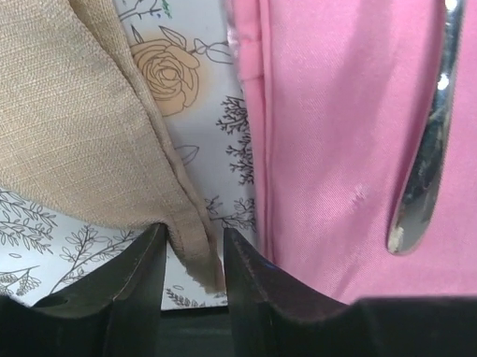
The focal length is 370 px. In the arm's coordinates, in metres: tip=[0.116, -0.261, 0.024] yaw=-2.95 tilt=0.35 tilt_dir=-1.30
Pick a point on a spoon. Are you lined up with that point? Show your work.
Spoon: at (416, 204)
Spot straight below the gripper: (193, 230)
Offset right in the image ≈ 0.082 m
Offset up in the image ≈ 0.020 m
Image right, in the arm's axes = (cos(yaw), sin(yaw)) = (cos(-2.95), sin(-2.95)) = (-0.982, -0.190)
Image up, in the arm's axes = (-sin(yaw), cos(yaw)) = (0.190, -0.982)
Move = offset right · image right + offset up · image up = 0.082 · (-0.982, -0.190) + 0.020 · (0.190, -0.982) = (-0.077, -0.035) m
Goal = tip + move = (0.116, -0.261) + (-0.077, -0.035) = (0.039, -0.296) m
Distance to move = √((-0.077)² + (-0.035)²) = 0.085 m
Lined up (within 0.02 m)? 0.085 ≥ 0.02, so no
